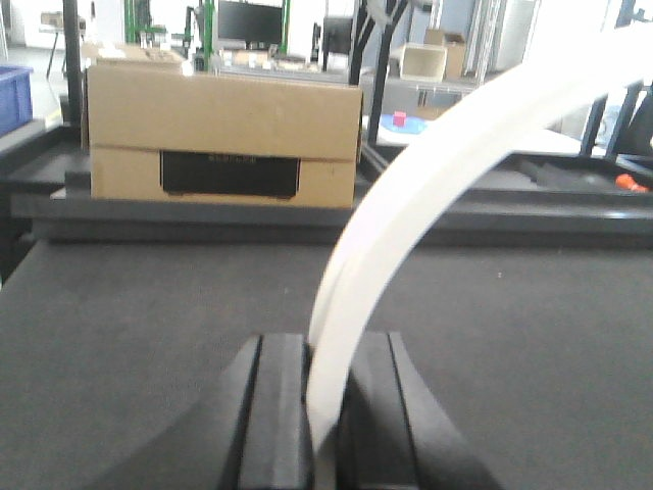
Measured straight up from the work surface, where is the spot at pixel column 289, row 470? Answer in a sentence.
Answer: Measured up from the work surface, the spot at pixel column 289, row 470 is at 33.8 centimetres.
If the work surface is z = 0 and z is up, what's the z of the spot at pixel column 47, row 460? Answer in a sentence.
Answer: Measured up from the work surface, the spot at pixel column 47, row 460 is at 0.0 centimetres.
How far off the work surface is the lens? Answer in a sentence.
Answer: The camera is 39.8 centimetres above the work surface.
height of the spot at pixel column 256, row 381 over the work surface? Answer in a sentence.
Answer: Measured up from the work surface, the spot at pixel column 256, row 381 is at 33.7 centimetres.
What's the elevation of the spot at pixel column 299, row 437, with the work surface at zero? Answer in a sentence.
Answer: Relative to the work surface, the height of the spot at pixel column 299, row 437 is 33.8 centimetres.
